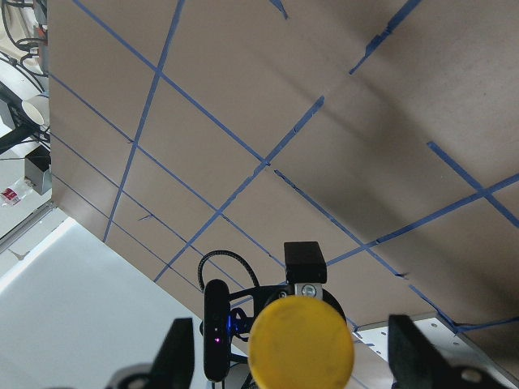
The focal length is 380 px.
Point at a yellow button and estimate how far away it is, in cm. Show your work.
Pixel: (300, 342)
Opposite edges: (249, 342), (352, 342)
Size in pixels = 352 - 249 = 103 px
True size ~ 4.1 cm
Depth = focal length * true size / size in pixels = 380 * 4.1 / 103 = 15.1 cm
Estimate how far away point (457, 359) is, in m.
0.75
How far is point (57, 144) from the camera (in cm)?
100.3
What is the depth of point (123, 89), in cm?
71.2
